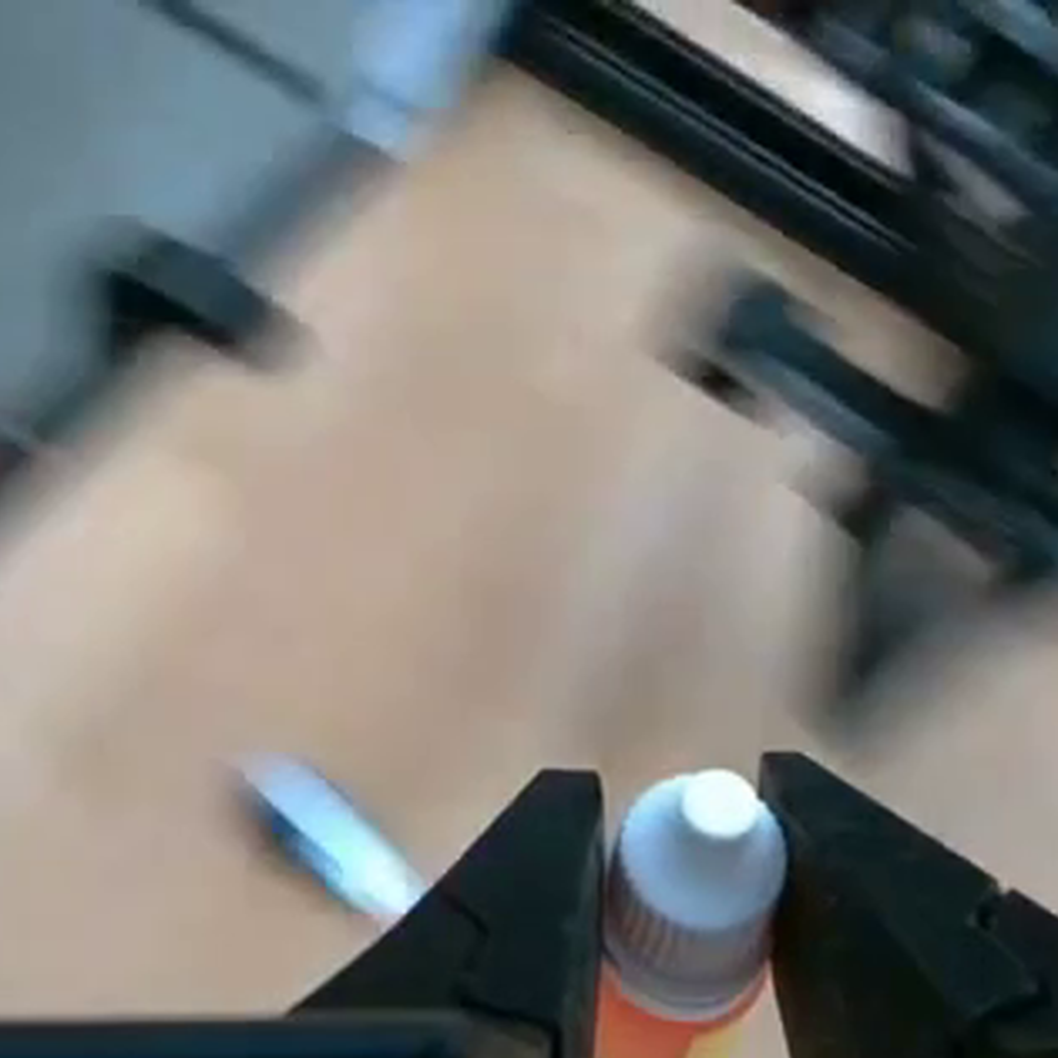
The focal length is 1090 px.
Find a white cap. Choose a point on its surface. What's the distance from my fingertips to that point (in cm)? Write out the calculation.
Where the fingertips would meet: at (680, 793), depth ≈ 10.9 cm
White cap: at (696, 851), depth ≈ 9.2 cm
Ahead = object depth - fingertip depth = 9.2 - 10.9 = -1.7 cm
Right of the fingertips ≈ 0.0 cm
Down from the fingertips ≈ 0.2 cm
Distance = sqrt(ahead^2 + right^2 + down^2) = sqrt((-1.7)^2 + 0.0^2 + 0.2^2) = 1.7 cm
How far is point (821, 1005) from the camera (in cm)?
8.3
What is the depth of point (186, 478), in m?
0.311
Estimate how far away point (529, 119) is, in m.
0.470
